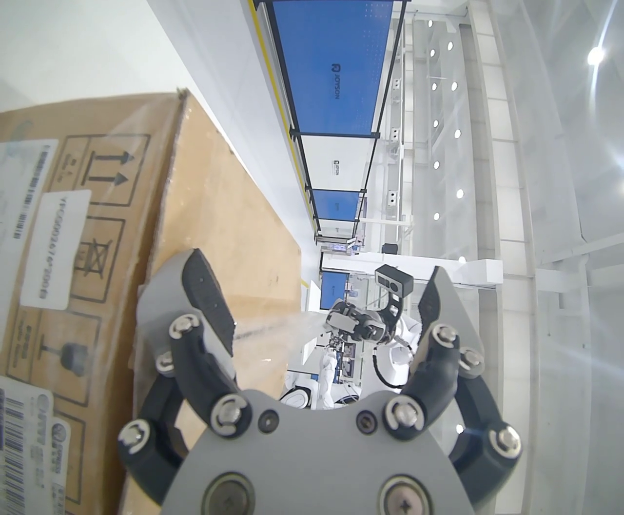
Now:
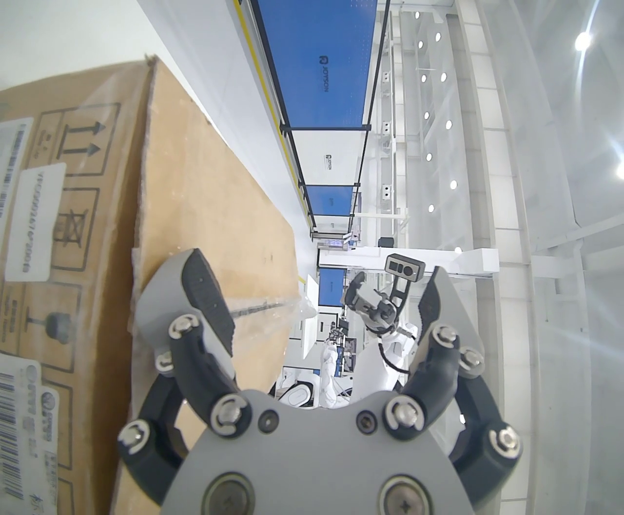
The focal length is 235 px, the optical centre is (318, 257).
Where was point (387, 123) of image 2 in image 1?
[396, 130]
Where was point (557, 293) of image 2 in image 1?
[561, 308]
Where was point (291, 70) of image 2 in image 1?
[303, 76]
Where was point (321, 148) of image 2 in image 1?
[330, 153]
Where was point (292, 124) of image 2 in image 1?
[302, 129]
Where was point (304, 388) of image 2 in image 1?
[302, 394]
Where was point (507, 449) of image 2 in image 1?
on the gripper
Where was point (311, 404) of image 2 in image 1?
[309, 408]
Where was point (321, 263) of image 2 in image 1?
[324, 267]
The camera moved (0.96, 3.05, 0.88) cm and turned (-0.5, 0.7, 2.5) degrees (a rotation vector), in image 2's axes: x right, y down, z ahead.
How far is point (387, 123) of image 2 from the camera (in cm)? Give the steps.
In image 1: (396, 130)
Lens distortion: small
Without the rotation = (396, 130) rotated by (0.5, -0.7, -2.5) degrees = (388, 125)
Parallax in y = 125 - 123 = 2 px, too small to triangulate
Depth ~ 579.3 cm
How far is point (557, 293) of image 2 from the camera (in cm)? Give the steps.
In image 1: (561, 308)
Lens distortion: too large to triangulate
Depth ~ 368.0 cm
